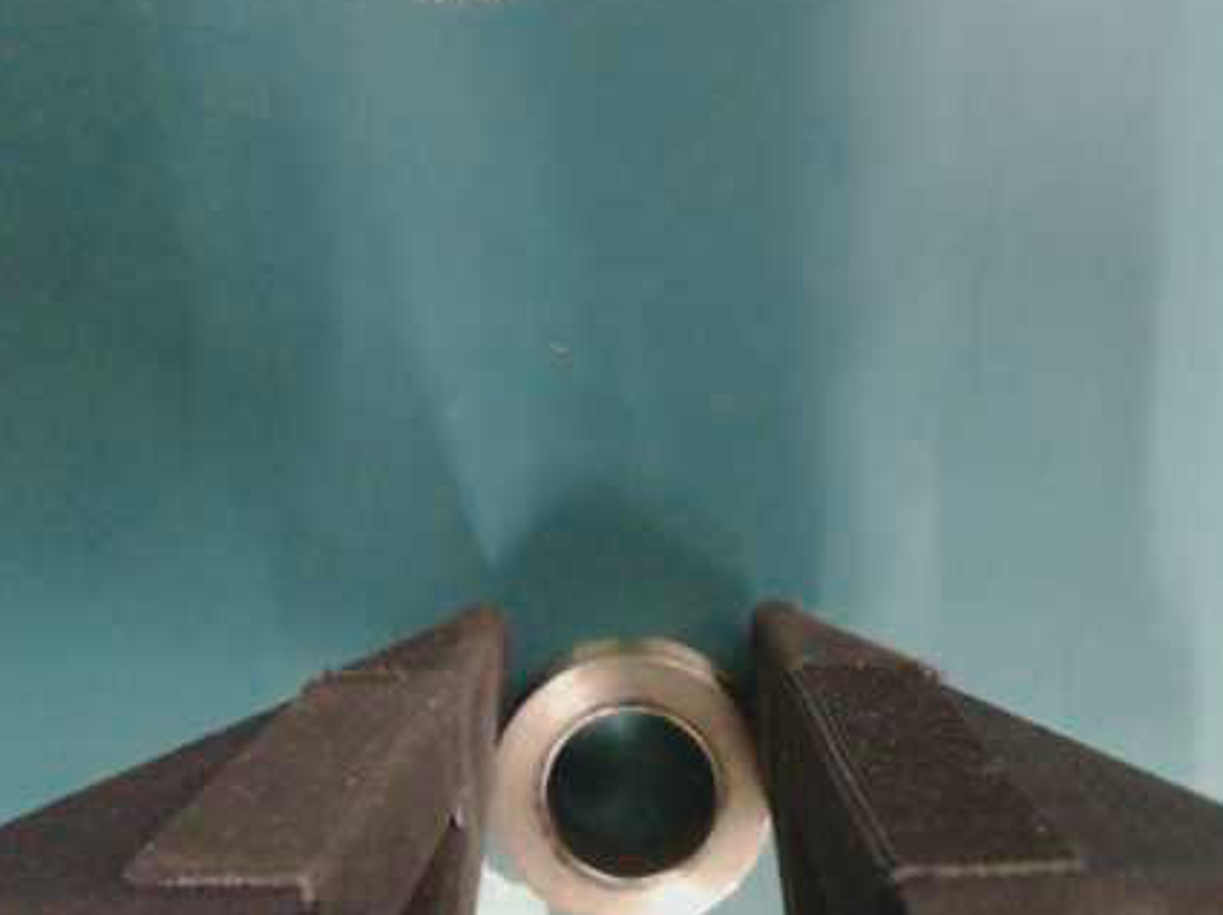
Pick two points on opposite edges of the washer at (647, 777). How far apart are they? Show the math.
Physical span ≈ 2.4 cm
Opposite edges: (509, 856), (744, 722)
Apparent span = √((744 - 509)² + (856 - 722)²) = 271 px
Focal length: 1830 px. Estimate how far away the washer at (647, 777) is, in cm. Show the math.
Distance = focal length · physical span / apparent span = 1830 · 2.4 / 271 = 16.2 cm
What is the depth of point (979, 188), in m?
0.150
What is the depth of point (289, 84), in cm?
14.7
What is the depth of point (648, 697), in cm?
15.8
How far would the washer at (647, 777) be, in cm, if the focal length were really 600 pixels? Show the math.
Distance = focal length · physical span / apparent span = 600 · 2.4 / 271 = 5.3 cm
